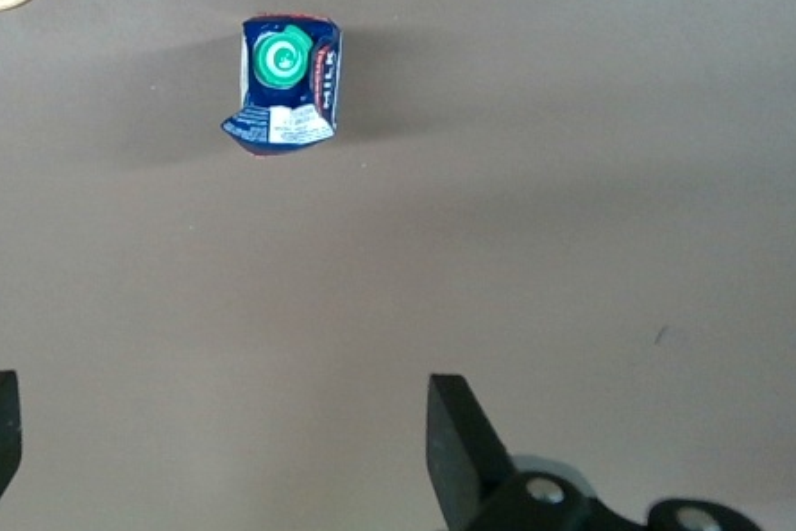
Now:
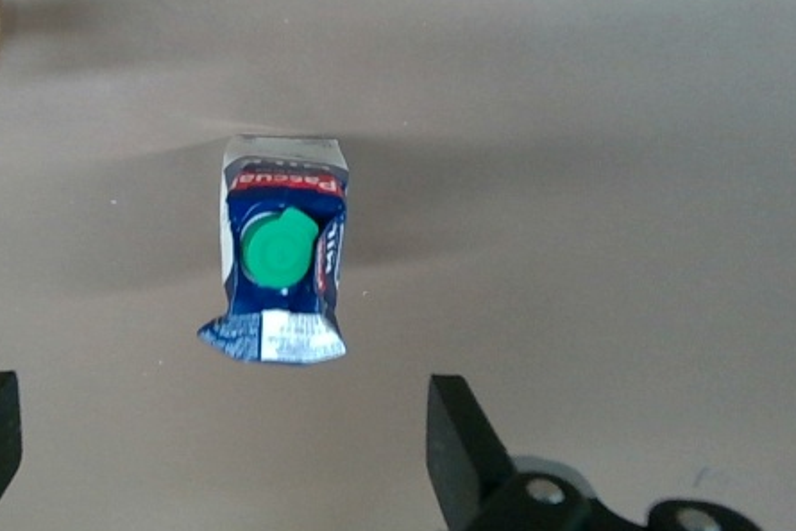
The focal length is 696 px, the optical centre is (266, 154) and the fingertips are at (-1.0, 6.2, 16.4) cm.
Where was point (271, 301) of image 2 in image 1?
[277, 99]
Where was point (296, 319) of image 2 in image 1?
[295, 113]
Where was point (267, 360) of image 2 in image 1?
[273, 143]
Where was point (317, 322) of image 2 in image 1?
[311, 111]
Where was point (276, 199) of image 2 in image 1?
[280, 23]
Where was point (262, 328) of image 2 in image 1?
[269, 120]
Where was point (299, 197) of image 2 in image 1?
[298, 22]
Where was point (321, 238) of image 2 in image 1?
[314, 51]
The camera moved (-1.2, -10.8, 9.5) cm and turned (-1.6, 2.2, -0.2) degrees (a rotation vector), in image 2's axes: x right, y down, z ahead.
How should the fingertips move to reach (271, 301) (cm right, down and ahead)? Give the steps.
Match in image 1: (277, 99)
Lens distortion: small
With the camera's turn undone = (277, 99) rotated by (1.6, -2.2, 0.2) degrees = (250, 79)
Parallax in y = 79 - 301 = -222 px
Pixels from centre = 79 - 154 = -75 px
Depth = (focal length · move down - pixels from centre · move ahead) / parallax = (696 · (-10.8) - (-75) · 9.5) / (-222) = (-7516.8 - (-712.5)) / (-222) = -6804.3 / (-222) = 30.7 cm
Right of the camera = (x - centre x) · depth / focal length = (271 - 266) · 30.7 / 696 = 0.2 cm
Down from the camera = (y - centre y) · depth / focal length = (301 - 154) · 30.7 / 696 = 6.5 cm
Offset = (right, down, depth) - fingertips = (0.2, 6.5, 30.7) - (-1.0, 6.2, 16.4) = (1.2, 0.3, 14.3) cm
Would closing now pinch that exact spot? no
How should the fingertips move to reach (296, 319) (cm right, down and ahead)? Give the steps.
Match in image 1: (295, 113)
Lens distortion: small
With the camera's turn undone = (295, 113) rotated by (1.6, -2.2, 0.2) degrees = (268, 94)
Parallax in y = 94 - 319 = -225 px
Pixels from centre = 94 - 154 = -60 px
Depth = (focal length · move down - pixels from centre · move ahead) / parallax = (696 · (-10.8) - (-60) · 9.5) / (-225) = (-7516.8 - (-570)) / (-225) = -6946.8 / (-225) = 30.9 cm
Right of the camera = (x - centre x) · depth / focal length = (296 - 266) · 30.9 / 696 = 1.3 cm
Down from the camera = (y - centre y) · depth / focal length = (319 - 154) · 30.9 / 696 = 7.3 cm
Offset = (right, down, depth) - fingertips = (1.3, 7.3, 30.9) - (-1.0, 6.2, 16.4) = (2.3, 1.1, 14.5) cm
Would closing now pinch that exact spot? no
